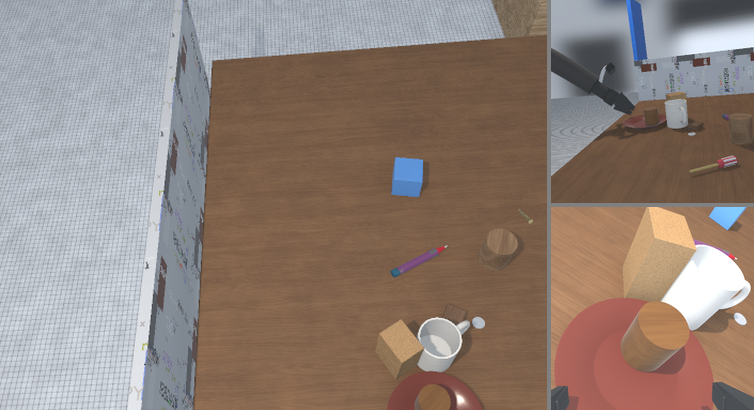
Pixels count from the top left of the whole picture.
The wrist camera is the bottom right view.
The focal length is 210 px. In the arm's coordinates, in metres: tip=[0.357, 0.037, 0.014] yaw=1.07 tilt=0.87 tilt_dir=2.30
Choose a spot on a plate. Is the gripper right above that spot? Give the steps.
Plate: pixel (626, 389)
Spot straight below the gripper: (620, 407)
Offset right in the picture ≈ 0.006 m
Offset up in the picture ≈ 0.017 m
Picture right, in the arm's axes = (cos(yaw), sin(yaw)) = (cos(1.07), sin(1.07)) = (0.480, 0.877)
Picture up, in the arm's axes = (-sin(yaw), cos(yaw)) = (-0.877, 0.480)
Move = offset right × picture right + offset up × picture up = 0.006 × (0.480, 0.877) + 0.017 × (-0.877, 0.480) = (-0.012, 0.013) m
New position = tip + move = (0.357, 0.037) + (-0.012, 0.013) = (0.345, 0.050) m
Distance to move = √((-0.012)² + 0.013²) = 0.018 m
Lined up (within 0.02 m)? 0.018 < 0.02, so yes
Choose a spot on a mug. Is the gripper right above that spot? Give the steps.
Mug: pixel (702, 291)
Spot straight below the gripper: (620, 407)
Offset right in the picture ≈ 0.068 m
Offset up in the picture ≈ 0.105 m
Picture right, in the arm's axes = (cos(yaw), sin(yaw)) = (cos(1.07), sin(1.07)) = (0.480, 0.877)
Picture up, in the arm's axes = (-sin(yaw), cos(yaw)) = (-0.877, 0.480)
Move = offset right × picture right + offset up × picture up = 0.068 × (0.480, 0.877) + 0.105 × (-0.877, 0.480) = (-0.059, 0.110) m
New position = tip + move = (0.357, 0.037) + (-0.059, 0.110) = (0.298, 0.147) m
Distance to move = √((-0.059)² + 0.110²) = 0.125 m
Lined up (within 0.02 m)? 0.125 ≥ 0.02, so no
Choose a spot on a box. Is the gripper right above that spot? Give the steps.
Box: pixel (657, 254)
Spot straight below the gripper: (620, 407)
Offset right in the picture ≈ 0.012 m
Offset up in the picture ≈ 0.130 m
Picture right, in the arm's axes = (cos(yaw), sin(yaw)) = (cos(1.07), sin(1.07)) = (0.480, 0.877)
Picture up, in the arm's axes = (-sin(yaw), cos(yaw)) = (-0.877, 0.480)
Move = offset right × picture right + offset up × picture up = 0.012 × (0.480, 0.877) + 0.130 × (-0.877, 0.480) = (-0.108, 0.073) m
New position = tip + move = (0.357, 0.037) + (-0.108, 0.073) = (0.249, 0.110) m
Distance to move = √((-0.108)² + 0.073²) = 0.130 m
Lined up (within 0.02 m)? 0.130 ≥ 0.02, so no
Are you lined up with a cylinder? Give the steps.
Cylinder: pixel (654, 336)
Spot straight below the gripper: (620, 407)
Offset right in the picture ≈ 0.012 m
Offset up in the picture ≈ 0.045 m
Picture right, in the arm's axes = (cos(yaw), sin(yaw)) = (cos(1.07), sin(1.07)) = (0.480, 0.877)
Picture up, in the arm's axes = (-sin(yaw), cos(yaw)) = (-0.877, 0.480)
Move = offset right × picture right + offset up × picture up = 0.012 × (0.480, 0.877) + 0.045 × (-0.877, 0.480) = (-0.034, 0.032) m
New position = tip + move = (0.357, 0.037) + (-0.034, 0.032) = (0.323, 0.069) m
Distance to move = √((-0.034)² + 0.032²) = 0.047 m
Lined up (within 0.02 m)? 0.047 ≥ 0.02, so no
